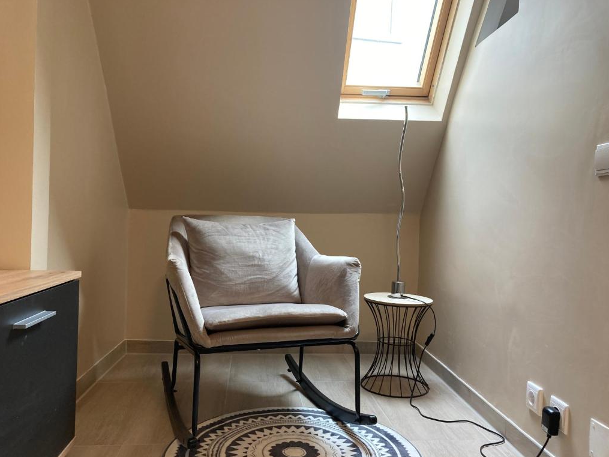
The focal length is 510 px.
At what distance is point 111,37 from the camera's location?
2358 millimetres

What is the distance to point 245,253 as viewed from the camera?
247 centimetres

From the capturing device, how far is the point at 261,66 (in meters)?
2.50

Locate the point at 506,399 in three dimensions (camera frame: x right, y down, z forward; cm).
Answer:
(79, 67, 202)

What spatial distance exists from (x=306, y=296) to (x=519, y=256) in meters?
0.97

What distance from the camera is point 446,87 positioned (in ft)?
8.92

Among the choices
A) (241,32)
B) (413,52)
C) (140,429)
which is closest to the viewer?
(140,429)

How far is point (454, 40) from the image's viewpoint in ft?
8.65

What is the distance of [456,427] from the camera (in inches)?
81.4

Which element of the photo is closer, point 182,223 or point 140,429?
point 140,429

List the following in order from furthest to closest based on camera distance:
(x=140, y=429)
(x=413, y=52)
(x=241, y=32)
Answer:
(x=413, y=52)
(x=241, y=32)
(x=140, y=429)

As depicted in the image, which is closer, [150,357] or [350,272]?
[350,272]

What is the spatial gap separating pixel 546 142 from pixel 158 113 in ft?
6.01

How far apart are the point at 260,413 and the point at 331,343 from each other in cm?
45

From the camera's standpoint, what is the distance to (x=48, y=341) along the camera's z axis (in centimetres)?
138

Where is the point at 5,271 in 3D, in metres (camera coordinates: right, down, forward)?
(-0.91, 0.13, 1.57)

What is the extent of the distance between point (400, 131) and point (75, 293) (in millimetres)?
1908

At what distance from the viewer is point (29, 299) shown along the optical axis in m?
1.26

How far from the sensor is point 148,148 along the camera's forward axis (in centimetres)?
278

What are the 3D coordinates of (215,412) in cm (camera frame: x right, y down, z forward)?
(-37, 78, 217)

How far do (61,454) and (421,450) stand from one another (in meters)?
1.19

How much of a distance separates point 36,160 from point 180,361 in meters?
1.61
